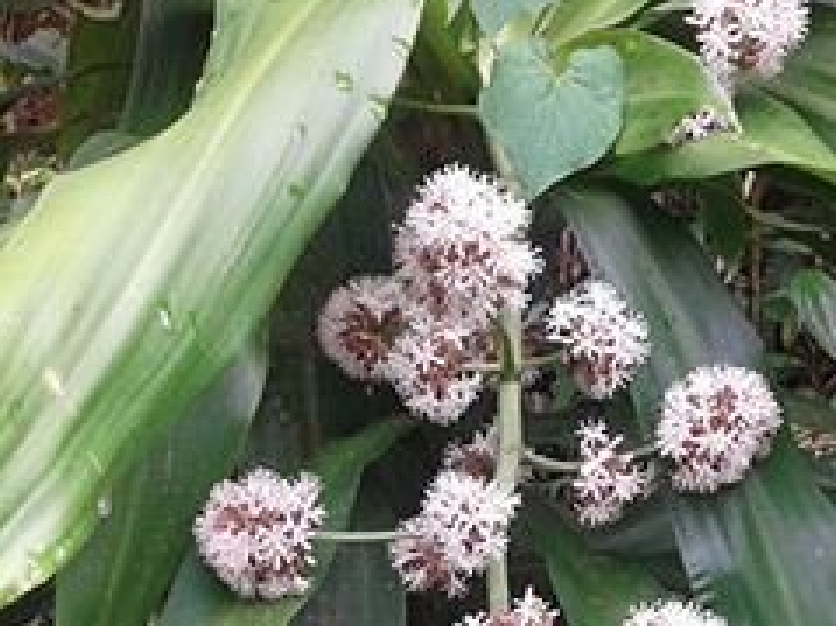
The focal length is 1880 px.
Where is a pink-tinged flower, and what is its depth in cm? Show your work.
Location: (466, 250)
Opposite edges: (452, 166), (477, 326)
Apparent size = √((477 - 452)² + (326 - 166)²) = 162 px
Physical size ≈ 5.1 cm
Distance = focal length × physical size / apparent size = 1880 × 5.1 / 162 = 59.2 cm
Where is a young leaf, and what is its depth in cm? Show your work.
Location: (550, 110)
Opposite edges: (512, 162), (599, 50)
Apparent size = √((599 - 512)² + (162 - 50)²) = 142 px
Physical size ≈ 4.4 cm
Distance = focal length × physical size / apparent size = 1880 × 4.4 / 142 = 58.3 cm
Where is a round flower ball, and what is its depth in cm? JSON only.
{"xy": [746, 19], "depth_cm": 62.4}
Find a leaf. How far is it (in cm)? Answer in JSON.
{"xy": [802, 620], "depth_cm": 64.8}
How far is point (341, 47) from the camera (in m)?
0.53
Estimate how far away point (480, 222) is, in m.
0.58
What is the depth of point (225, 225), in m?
0.50
